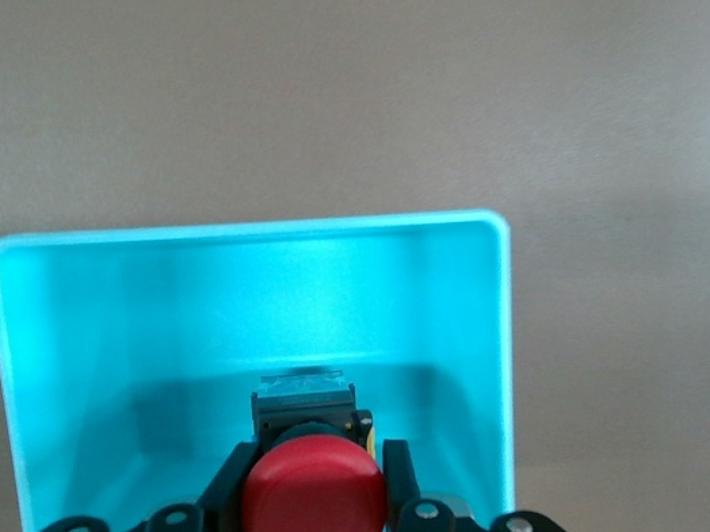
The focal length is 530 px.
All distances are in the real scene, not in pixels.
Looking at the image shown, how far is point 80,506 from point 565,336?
0.20 meters

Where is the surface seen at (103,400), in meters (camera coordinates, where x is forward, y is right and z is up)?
(0.200, -0.097, -0.052)

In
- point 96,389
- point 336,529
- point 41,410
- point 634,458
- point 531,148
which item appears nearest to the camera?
point 336,529

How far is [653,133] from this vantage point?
22.2 centimetres

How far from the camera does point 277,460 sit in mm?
132

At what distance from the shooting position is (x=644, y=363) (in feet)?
0.76

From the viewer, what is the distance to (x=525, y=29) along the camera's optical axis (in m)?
0.21

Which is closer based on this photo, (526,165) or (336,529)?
(336,529)

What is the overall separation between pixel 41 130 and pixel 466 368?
18.5 centimetres

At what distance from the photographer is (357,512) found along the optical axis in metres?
0.13

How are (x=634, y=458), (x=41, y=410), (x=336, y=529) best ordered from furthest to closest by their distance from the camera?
(x=634, y=458) > (x=41, y=410) > (x=336, y=529)

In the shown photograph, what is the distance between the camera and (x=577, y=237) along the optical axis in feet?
0.73

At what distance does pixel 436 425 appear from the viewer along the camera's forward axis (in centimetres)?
22.0

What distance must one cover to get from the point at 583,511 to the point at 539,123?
0.575ft

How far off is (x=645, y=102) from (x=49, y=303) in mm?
240

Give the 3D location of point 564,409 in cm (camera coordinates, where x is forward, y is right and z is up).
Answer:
(23.2, 9.3, -6.4)

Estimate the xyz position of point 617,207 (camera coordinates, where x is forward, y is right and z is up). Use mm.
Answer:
(224, 112, 25)

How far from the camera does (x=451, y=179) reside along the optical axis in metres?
0.22

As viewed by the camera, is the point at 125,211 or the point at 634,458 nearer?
the point at 125,211

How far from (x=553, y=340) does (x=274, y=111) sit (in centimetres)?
15.2

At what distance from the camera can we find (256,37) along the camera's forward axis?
0.20 metres

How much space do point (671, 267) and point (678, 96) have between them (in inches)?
2.86
